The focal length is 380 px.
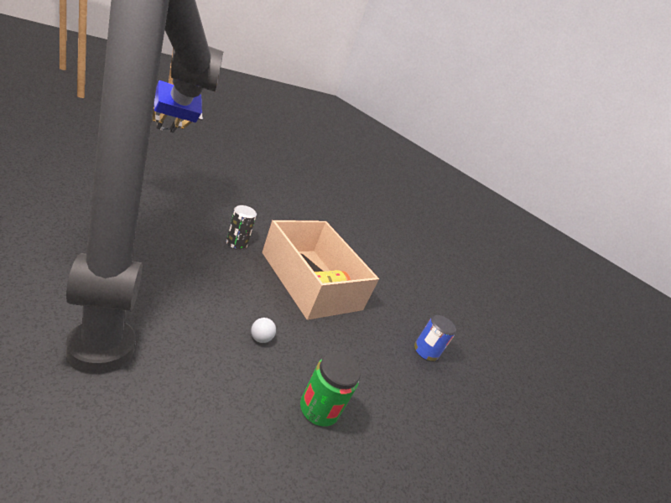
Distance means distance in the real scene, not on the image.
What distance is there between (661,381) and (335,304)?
4.309 ft

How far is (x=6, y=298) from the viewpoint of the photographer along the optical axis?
2.487 feet

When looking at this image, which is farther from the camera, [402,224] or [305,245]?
[402,224]

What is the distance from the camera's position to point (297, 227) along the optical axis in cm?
121.0

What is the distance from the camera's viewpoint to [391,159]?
2.762 meters

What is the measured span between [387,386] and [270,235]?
1.778 ft

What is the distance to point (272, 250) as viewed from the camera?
1.153 meters

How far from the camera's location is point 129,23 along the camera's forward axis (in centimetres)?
48.8

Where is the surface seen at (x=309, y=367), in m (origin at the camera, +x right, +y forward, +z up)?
(-0.061, 0.885, -0.267)

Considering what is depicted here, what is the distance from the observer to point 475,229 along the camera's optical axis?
213.9 centimetres

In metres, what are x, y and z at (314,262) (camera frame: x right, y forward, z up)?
(-0.070, 1.257, -0.037)

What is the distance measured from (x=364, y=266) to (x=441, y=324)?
26.8 cm

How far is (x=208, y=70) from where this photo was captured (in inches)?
31.67

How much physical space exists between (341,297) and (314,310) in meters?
0.083

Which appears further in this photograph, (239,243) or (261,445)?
(239,243)

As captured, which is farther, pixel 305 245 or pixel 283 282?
pixel 305 245

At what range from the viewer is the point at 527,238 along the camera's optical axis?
92.34 inches

